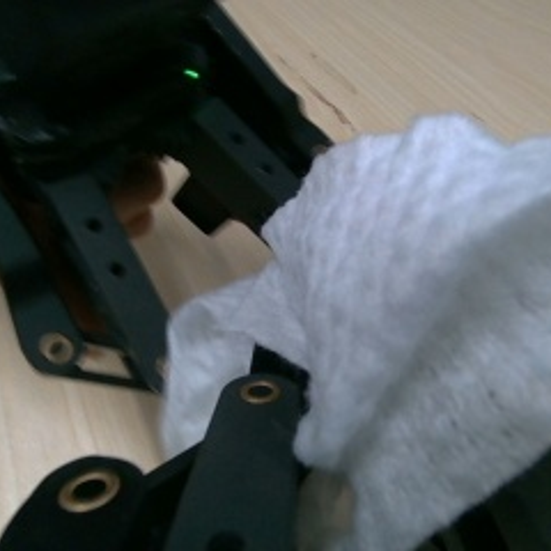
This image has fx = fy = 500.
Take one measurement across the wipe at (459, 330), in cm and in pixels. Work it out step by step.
Real size ≈ 5.0 cm
Edge pixels: (379, 135), (518, 473)
Size in the image = √((518 - 379)² + (473 - 135)²) = 365 px
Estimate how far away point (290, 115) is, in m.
0.132
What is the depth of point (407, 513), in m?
0.063
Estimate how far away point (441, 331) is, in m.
0.064
